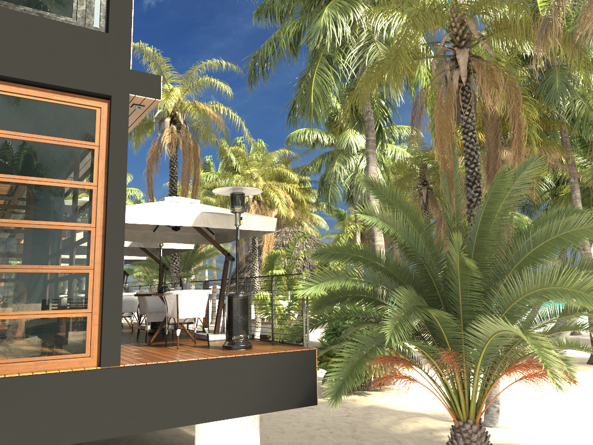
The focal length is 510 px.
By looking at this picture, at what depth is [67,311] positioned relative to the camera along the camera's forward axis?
526 centimetres

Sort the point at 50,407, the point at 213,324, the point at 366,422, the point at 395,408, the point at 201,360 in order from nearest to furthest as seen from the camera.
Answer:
the point at 50,407 → the point at 201,360 → the point at 366,422 → the point at 395,408 → the point at 213,324

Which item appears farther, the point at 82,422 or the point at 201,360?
the point at 201,360

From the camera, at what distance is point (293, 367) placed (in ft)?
21.3

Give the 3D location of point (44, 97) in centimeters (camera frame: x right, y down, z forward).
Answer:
(-266, -121, 542)

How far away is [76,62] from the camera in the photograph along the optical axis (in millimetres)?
5574

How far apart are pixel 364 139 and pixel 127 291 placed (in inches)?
845

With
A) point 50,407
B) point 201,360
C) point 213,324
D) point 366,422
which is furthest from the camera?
point 213,324

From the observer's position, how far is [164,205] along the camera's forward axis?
743 cm

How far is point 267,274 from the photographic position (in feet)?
53.0

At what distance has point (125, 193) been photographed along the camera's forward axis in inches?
223

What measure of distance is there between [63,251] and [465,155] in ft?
25.2

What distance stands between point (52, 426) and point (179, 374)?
1324 millimetres

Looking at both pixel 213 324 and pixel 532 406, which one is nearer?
pixel 532 406

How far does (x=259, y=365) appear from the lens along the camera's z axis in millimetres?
6249

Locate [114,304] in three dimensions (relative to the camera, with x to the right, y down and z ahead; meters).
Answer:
(-1.92, 0.97, 5.44)

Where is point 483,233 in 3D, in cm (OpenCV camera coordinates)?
(257, 29, 706)

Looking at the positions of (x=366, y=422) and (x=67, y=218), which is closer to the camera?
(x=67, y=218)

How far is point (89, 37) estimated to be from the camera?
5691mm

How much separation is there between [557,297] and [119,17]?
20.0 ft

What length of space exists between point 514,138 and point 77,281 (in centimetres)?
771

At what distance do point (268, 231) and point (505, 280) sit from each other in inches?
139

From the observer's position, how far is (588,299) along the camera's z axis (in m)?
5.68
